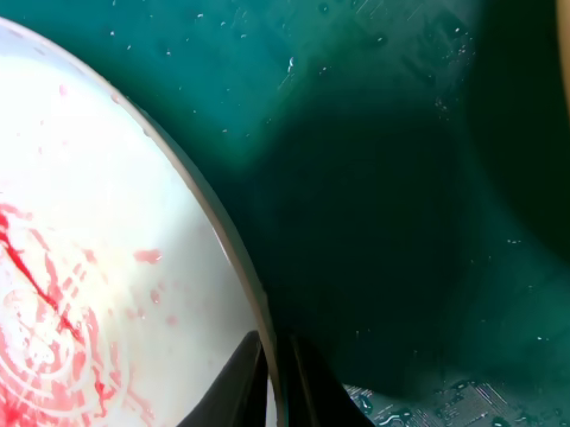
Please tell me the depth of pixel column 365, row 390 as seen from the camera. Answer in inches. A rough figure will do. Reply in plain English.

4 inches.

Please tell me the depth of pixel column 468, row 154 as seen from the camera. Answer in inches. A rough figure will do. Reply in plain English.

3 inches.

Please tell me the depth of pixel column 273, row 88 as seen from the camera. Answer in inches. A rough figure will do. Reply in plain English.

4 inches.

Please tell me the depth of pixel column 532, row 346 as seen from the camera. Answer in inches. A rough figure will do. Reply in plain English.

3 inches.

